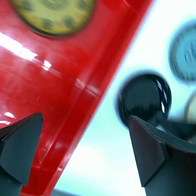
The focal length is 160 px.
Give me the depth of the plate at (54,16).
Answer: 28.4 cm
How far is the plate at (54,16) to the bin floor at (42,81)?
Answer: 12.1 cm
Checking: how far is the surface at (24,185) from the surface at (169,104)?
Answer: 39.3 cm
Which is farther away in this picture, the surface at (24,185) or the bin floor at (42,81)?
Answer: The bin floor at (42,81)
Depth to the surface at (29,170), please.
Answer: 11.9 cm
